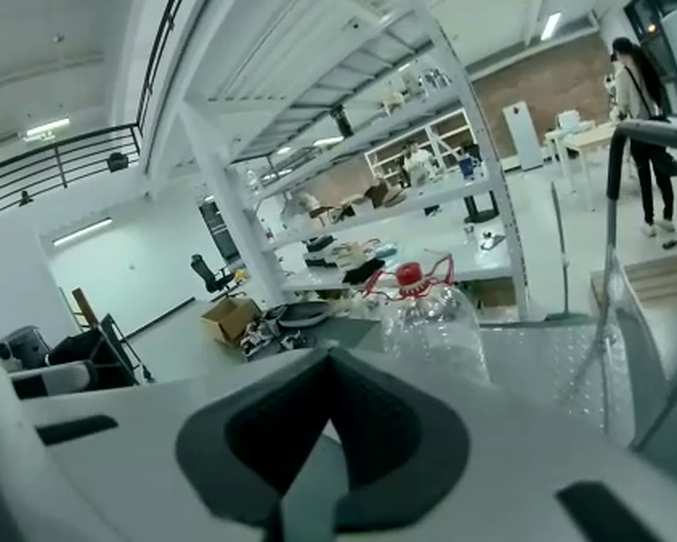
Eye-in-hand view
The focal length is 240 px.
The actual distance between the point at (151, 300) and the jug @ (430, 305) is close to 18.7ft.
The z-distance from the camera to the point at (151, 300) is 14.4ft.
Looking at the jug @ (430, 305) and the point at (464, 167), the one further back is the point at (464, 167).
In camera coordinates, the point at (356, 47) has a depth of 2.8ft.
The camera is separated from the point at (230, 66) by 5.9ft.
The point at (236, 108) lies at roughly 8.3ft from the camera.
